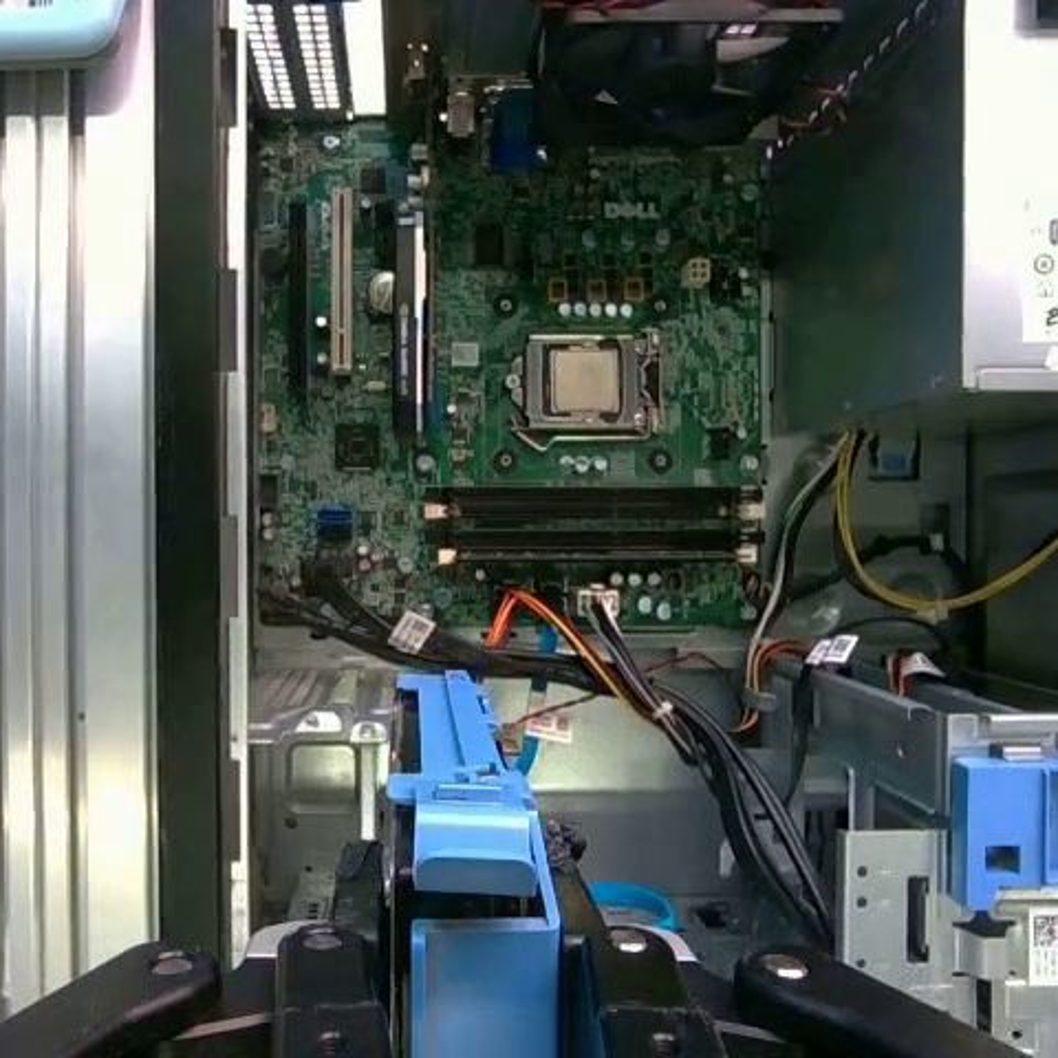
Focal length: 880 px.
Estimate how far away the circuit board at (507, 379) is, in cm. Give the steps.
Physical span ≈ 19.9 cm
Edge pixels: (502, 586), (512, 174)
Span in the image = √((512 − 502)² + (586 − 174)²) = 412 px
Depth = focal length × physical span ÷ span in the image = 880 × 19.9 ÷ 412 = 42.5 cm
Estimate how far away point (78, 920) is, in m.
0.446
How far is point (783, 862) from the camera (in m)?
0.344
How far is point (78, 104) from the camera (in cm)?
43.5
